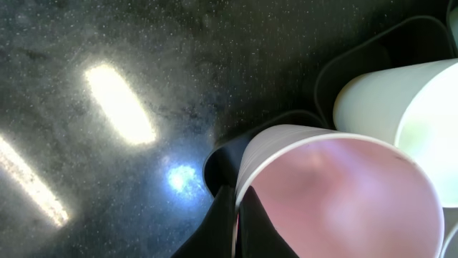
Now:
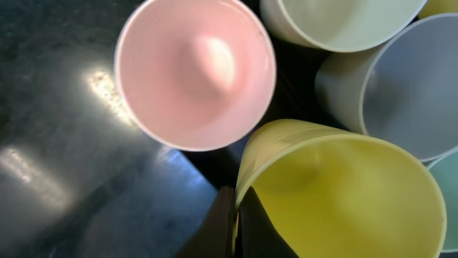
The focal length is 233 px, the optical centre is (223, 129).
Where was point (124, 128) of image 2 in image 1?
[177, 196]
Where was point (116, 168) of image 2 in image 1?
[159, 232]
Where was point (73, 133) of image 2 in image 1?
[125, 193]
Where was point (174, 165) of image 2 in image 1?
hidden
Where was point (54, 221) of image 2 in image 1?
out of view
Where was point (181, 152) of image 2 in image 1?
hidden
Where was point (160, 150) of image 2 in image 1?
hidden
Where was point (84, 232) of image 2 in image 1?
out of view
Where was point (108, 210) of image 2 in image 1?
out of view
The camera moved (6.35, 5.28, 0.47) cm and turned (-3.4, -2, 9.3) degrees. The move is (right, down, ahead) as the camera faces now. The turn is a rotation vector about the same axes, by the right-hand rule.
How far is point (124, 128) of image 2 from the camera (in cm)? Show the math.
Match in image 1: (177, 196)
Lens distortion: small
With the camera's turn undone = (177, 196) rotated by (3.4, 2, -9.3) degrees = (196, 187)
Parallax in x = 196 - 124 = 72 px
Pixels from centre = 196 - 223 = -27 px
Depth = (focal length · move right - pixels from centre · move ahead) / parallax = (233 · 6.35 - (-27) · 0.47) / 72 = (1479.55 - (-12.69)) / 72 = 1492.24 / 72 = 20.7 cm
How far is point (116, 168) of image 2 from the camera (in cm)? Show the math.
Match in image 1: (159, 232)
Lens distortion: small
With the camera's turn undone = (159, 232) rotated by (3.4, 2, -9.3) degrees = (185, 223)
Parallax in x = 185 - 116 = 69 px
Pixels from centre = 185 - 223 = -38 px
Depth = (focal length · move right - pixels from centre · move ahead) / parallax = (233 · 6.35 - (-38) · 0.47) / 69 = (1479.55 - (-17.86)) / 69 = 1497.41 / 69 = 21.7 cm
